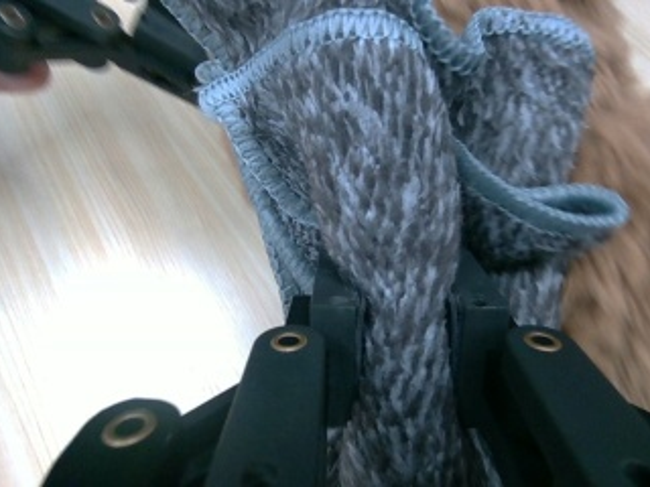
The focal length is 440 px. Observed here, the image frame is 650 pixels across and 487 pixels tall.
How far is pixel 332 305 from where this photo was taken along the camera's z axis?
0.07 meters

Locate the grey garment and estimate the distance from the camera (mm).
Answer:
[401,173], 76 mm

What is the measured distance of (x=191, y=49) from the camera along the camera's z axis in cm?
14.0

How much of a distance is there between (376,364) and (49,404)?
0.18 metres

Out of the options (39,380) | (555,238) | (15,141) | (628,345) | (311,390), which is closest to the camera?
(311,390)

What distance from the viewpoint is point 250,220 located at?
22.1 cm

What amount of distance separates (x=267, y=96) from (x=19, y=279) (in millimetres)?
192

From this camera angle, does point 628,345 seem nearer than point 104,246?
Yes

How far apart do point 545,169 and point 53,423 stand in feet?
0.71

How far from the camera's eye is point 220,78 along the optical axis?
3.91 inches

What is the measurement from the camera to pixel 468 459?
0.08m

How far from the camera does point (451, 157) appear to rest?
7.9 cm

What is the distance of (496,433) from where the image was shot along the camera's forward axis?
7.3cm

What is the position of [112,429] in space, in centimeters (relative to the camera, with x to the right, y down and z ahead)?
(-2.8, 2.4, 6.0)

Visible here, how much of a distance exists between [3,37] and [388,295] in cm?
11.6

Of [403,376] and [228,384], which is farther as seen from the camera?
[228,384]

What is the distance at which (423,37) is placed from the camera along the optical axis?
82 millimetres

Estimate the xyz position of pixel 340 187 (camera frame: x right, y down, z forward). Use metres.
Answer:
(0.003, -0.010, 0.080)
